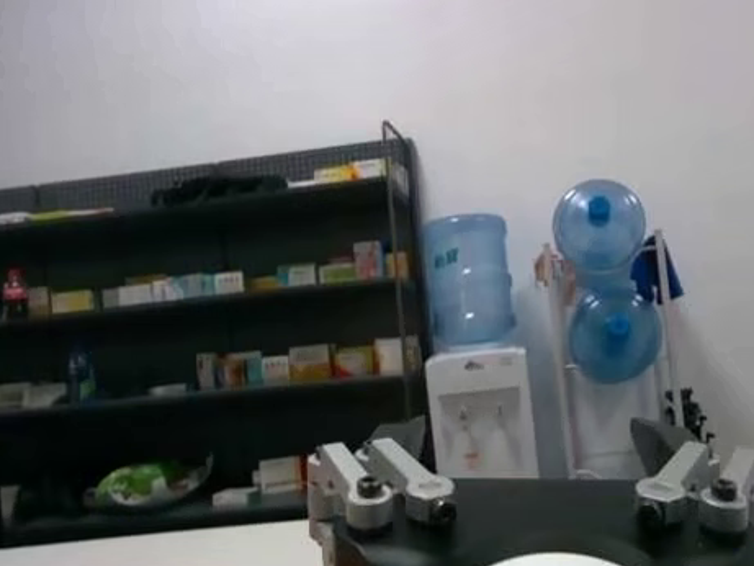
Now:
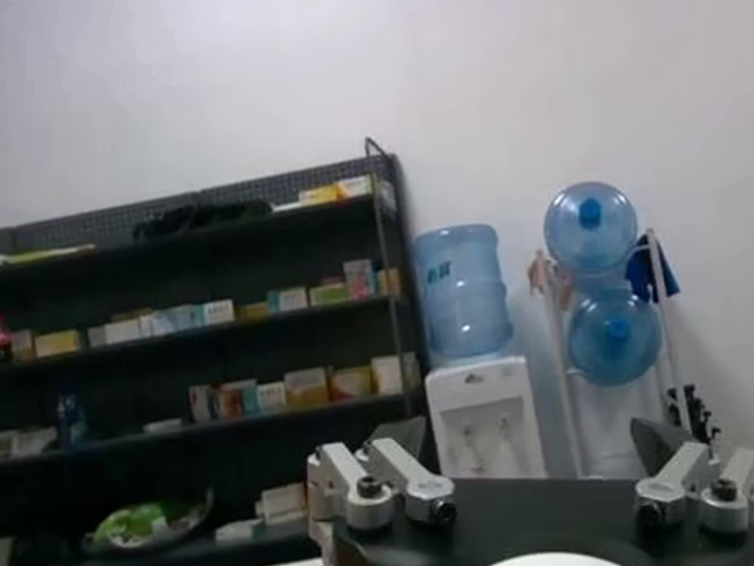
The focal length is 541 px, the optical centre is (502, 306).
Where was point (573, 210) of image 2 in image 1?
[582, 206]
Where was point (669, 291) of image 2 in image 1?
[673, 294]
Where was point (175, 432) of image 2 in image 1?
[180, 397]
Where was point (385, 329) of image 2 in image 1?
[390, 311]
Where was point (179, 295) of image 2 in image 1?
[191, 263]
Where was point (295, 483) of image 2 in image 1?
[291, 456]
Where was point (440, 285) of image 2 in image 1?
[447, 271]
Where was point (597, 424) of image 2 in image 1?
[593, 420]
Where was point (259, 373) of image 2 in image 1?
[264, 346]
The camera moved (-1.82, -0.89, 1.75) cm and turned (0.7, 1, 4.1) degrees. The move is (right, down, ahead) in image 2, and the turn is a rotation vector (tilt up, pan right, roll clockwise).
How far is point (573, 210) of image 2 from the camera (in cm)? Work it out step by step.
Match in image 1: (582, 206)
Lens distortion: small
With the camera's turn undone = (582, 206) rotated by (-0.7, -1, -4.1) degrees = (565, 208)
Parallax in x = 565 - 573 = -8 px, too small to triangulate
Depth: about 151.1 cm
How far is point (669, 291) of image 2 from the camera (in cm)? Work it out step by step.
Match in image 1: (673, 294)
Lens distortion: small
With the camera's turn undone = (673, 294) rotated by (-0.7, -1, -4.1) degrees = (662, 289)
Parallax in x = 662 - 669 = -7 px, too small to triangulate
Depth: about 167.4 cm
